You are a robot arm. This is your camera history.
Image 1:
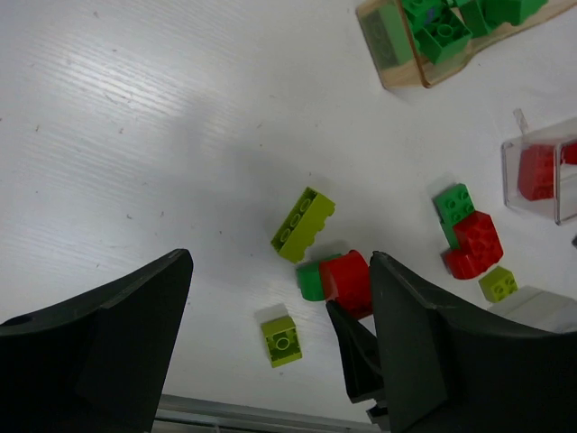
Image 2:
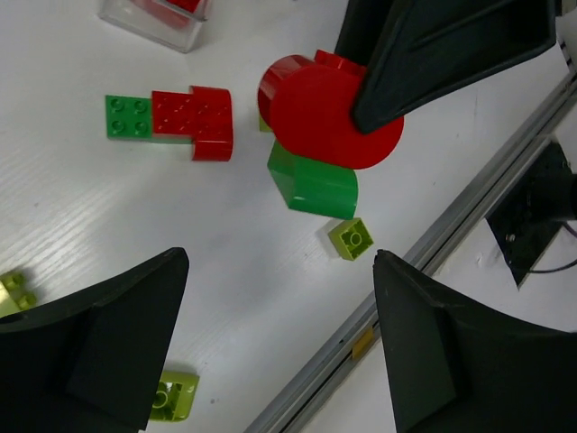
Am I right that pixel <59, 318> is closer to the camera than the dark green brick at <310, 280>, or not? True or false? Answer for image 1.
true
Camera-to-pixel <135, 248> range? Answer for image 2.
28.7 cm
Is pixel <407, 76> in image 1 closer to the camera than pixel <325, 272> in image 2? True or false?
true
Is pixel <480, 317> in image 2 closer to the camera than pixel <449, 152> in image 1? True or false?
true
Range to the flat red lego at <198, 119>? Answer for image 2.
27.8 cm
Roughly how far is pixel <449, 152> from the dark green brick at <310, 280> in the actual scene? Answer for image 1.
19.1 cm
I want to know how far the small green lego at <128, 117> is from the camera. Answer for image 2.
26.9 cm
